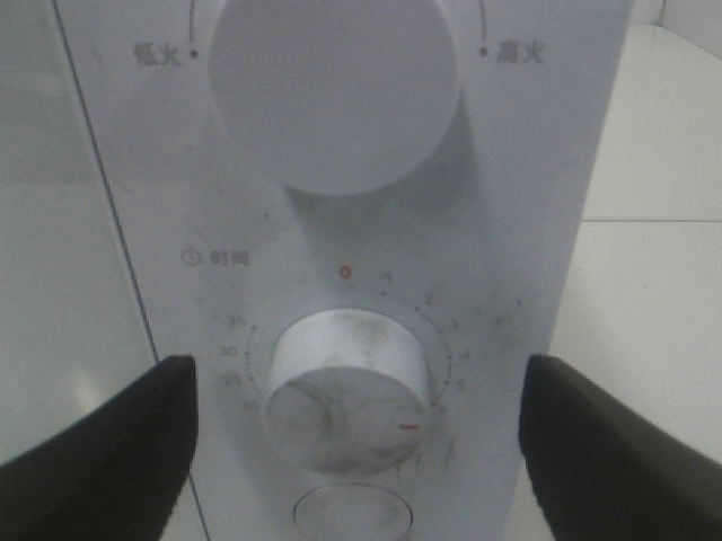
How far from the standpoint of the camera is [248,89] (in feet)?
0.270

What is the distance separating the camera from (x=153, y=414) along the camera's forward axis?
94mm

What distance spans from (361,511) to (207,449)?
50mm

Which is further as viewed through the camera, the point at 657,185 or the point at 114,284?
the point at 657,185

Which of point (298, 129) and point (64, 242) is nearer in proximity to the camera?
point (298, 129)

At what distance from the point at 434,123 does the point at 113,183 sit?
65 mm

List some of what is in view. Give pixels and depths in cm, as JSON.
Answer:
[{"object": "bigger power knob", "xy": [334, 89], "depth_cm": 8.2}, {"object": "round button", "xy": [353, 514], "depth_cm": 16.8}]

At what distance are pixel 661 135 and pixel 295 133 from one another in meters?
0.533

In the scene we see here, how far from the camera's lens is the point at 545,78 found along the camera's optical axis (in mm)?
96

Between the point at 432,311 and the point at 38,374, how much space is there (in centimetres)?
9.9

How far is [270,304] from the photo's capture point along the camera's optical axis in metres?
0.125

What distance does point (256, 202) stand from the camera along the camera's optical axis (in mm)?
111

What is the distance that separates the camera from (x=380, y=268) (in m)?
0.118

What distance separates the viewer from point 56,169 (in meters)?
0.109

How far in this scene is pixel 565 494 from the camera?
0.100 meters

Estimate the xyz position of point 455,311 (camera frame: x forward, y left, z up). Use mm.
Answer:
(124, -21, -14)

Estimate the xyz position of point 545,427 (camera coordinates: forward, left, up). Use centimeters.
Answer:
(10.8, -3.5, -3.4)

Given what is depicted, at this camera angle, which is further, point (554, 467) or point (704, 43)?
point (704, 43)
